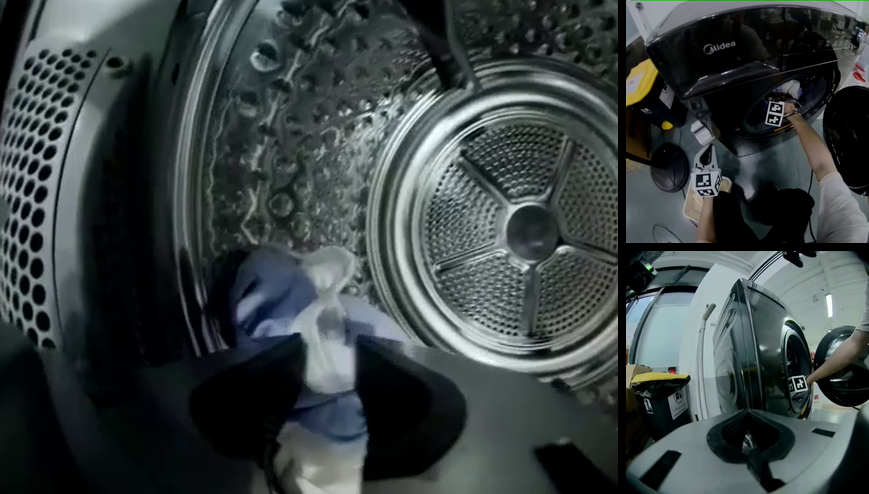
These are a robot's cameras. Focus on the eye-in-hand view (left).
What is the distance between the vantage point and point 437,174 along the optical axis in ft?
0.931

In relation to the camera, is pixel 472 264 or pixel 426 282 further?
pixel 426 282

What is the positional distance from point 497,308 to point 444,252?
5.77 inches

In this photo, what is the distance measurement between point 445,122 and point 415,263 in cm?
26.2

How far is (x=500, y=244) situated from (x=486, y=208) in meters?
0.069

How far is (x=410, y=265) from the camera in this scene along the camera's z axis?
33.6 centimetres

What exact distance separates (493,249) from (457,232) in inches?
2.78

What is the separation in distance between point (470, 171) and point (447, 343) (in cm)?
32.2

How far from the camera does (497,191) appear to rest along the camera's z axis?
22.4 centimetres

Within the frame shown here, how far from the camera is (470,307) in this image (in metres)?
0.271

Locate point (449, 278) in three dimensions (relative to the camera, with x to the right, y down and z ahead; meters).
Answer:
(0.259, 0.060, 0.298)

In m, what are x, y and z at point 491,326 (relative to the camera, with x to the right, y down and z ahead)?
(0.327, 0.150, 0.244)

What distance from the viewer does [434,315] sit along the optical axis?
312mm

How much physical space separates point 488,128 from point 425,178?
0.147 meters

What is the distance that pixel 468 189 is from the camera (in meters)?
0.258

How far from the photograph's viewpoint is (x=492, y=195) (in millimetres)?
231

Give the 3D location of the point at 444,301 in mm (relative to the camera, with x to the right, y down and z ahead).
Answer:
(253, 105, 302)

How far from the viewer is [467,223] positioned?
0.271 metres

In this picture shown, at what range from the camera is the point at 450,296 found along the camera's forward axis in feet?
0.971
